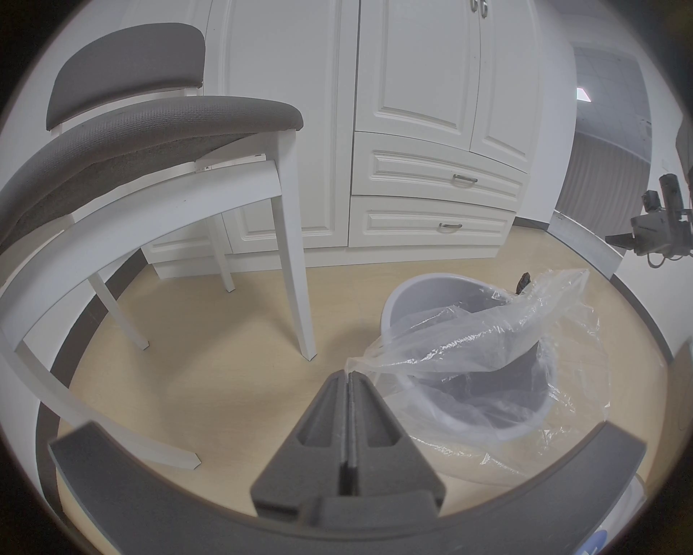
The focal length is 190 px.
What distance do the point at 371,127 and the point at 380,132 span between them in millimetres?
28

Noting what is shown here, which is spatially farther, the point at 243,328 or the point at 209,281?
the point at 209,281

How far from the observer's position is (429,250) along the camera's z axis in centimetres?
72.4

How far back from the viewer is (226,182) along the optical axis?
134 millimetres

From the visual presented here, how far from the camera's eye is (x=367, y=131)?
1.402ft

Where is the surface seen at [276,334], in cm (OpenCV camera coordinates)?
(-17.5, 14.0, 44.5)

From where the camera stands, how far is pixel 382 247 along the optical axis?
679 mm

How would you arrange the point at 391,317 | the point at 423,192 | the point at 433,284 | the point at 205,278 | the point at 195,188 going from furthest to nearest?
the point at 205,278 > the point at 423,192 > the point at 433,284 > the point at 391,317 > the point at 195,188

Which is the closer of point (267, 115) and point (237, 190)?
point (267, 115)

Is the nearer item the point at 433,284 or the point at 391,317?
the point at 391,317

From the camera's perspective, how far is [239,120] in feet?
0.330

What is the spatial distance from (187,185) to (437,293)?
328 mm

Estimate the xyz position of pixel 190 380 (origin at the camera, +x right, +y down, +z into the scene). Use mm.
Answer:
(-354, 232, 316)

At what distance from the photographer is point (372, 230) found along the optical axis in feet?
2.048

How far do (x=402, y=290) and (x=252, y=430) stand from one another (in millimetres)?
363

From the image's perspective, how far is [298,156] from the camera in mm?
444

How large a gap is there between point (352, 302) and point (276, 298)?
0.232m

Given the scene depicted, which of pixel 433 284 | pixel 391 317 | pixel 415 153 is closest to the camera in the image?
pixel 391 317

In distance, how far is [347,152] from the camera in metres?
0.457

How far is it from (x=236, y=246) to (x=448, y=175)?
0.747 meters

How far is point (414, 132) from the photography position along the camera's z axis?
43.9cm

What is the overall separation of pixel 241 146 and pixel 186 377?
48.1cm

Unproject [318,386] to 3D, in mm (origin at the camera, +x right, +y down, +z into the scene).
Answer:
(-58, 221, 352)
